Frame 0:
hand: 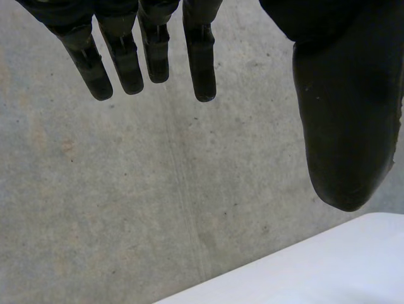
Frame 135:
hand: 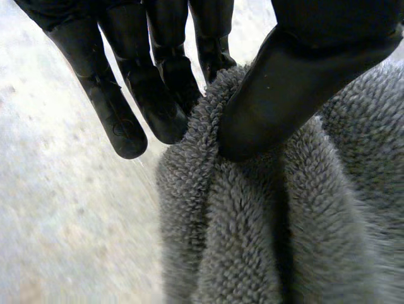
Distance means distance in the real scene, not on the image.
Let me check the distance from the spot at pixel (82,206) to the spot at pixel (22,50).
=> Looks like 38.4 centimetres.
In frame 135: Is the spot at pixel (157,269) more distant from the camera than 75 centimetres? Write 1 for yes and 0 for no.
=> 0
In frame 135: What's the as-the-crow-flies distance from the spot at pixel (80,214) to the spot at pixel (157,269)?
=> Around 17.3 centimetres.
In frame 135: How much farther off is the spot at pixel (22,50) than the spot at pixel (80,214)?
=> Close to 9.8 centimetres.
